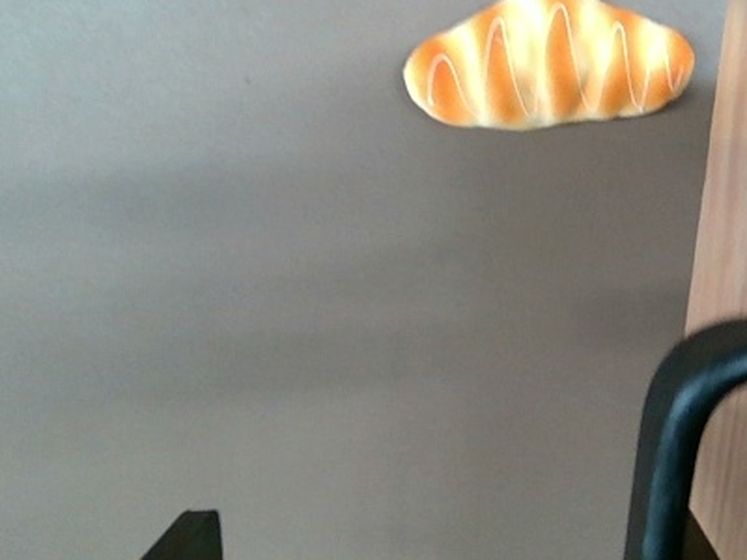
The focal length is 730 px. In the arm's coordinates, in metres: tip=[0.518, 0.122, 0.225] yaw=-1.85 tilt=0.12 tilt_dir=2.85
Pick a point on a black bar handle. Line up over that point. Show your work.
Black bar handle: at (667, 439)
Spot straight below the gripper: (458, 231)
Gap right in the picture ≈ 0.043 m
Gap up in the picture ≈ 0.032 m, ignoring height (the point only appears below the landing spot because of the viewpoint)
Picture right, in the arm's axes = (cos(yaw), sin(yaw)) = (cos(-1.85), sin(-1.85)) = (-0.276, -0.961)
Picture up, in the arm's axes = (-sin(yaw), cos(yaw)) = (0.961, -0.276)
Move = gap right × picture right + gap up × picture up = 0.043 × (-0.276, -0.961) + 0.032 × (0.961, -0.276) = (0.019, -0.050) m
Target = tip + move = (0.518, 0.122) + (0.019, -0.050) = (0.537, 0.072) m
Length of the move = √(0.019² + (-0.050)²) = 0.053 m
Lined up before moving (within 0.02 m)? 0.053 ≥ 0.02, so no
